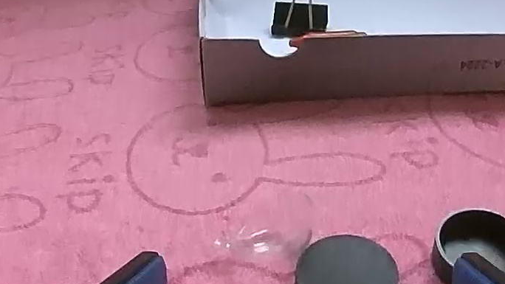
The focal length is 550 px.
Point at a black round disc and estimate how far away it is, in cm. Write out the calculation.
Position in the image: (346, 279)
Endpoints: (295, 276), (397, 283)
Size in the image = sqrt((397 - 295)^2 + (283 - 276)^2) = 102 px
Actual size: about 3.2 cm
Depth = focal length * actual size / size in the image = 550 * 3.2 / 102 = 17.3 cm
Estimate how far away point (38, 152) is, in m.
0.232
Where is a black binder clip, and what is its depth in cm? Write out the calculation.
Position in the image: (293, 20)
Endpoints: (275, 5), (325, 5)
Size in the image = 325 - 275 = 50 px
Actual size: about 3.1 cm
Depth = focal length * actual size / size in the image = 550 * 3.1 / 50 = 34.1 cm
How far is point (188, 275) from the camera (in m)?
0.177
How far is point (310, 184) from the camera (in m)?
0.220
